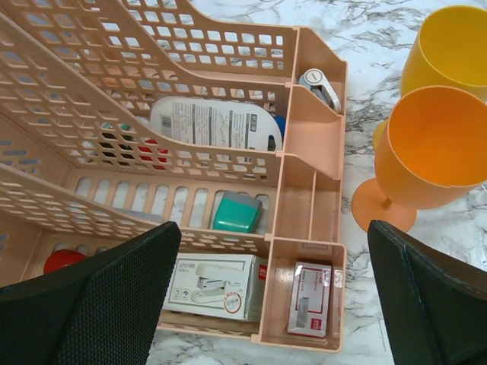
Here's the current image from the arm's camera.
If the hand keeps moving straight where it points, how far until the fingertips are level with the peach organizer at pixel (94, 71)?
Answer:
Looks like 24.0 cm.
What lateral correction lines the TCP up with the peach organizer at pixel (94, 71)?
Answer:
Roughly 20.0 cm left.
